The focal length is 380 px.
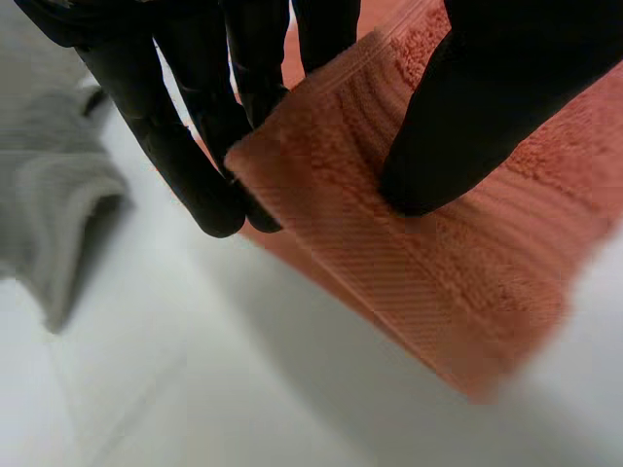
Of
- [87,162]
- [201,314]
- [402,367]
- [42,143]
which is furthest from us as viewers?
[42,143]

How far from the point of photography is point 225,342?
222 millimetres

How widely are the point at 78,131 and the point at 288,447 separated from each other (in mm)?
389

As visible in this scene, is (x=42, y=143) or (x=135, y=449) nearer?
(x=135, y=449)

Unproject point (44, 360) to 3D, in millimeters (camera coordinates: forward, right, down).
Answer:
(273, -194, 90)

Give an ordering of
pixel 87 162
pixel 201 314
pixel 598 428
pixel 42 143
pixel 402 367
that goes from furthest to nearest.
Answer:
1. pixel 42 143
2. pixel 87 162
3. pixel 201 314
4. pixel 402 367
5. pixel 598 428

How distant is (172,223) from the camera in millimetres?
284

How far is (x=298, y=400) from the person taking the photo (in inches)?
7.58

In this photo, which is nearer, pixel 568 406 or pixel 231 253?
pixel 568 406

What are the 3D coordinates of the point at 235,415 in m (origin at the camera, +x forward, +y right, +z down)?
(0.202, -0.041, 0.095)

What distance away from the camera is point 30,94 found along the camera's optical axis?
554 mm

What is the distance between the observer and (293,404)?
193mm

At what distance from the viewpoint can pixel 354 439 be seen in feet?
0.575

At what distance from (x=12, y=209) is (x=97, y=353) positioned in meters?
0.182

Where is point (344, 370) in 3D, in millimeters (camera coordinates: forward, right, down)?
(191, 16, 67)

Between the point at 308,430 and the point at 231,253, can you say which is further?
the point at 231,253

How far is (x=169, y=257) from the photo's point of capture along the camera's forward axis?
0.882ft

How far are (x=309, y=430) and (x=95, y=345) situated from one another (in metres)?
0.166

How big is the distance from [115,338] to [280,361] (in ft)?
0.414

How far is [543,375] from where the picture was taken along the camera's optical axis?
155 millimetres

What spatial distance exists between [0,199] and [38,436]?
8.50 inches

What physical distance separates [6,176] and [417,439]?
37.8cm

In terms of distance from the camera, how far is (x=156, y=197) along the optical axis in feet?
0.999
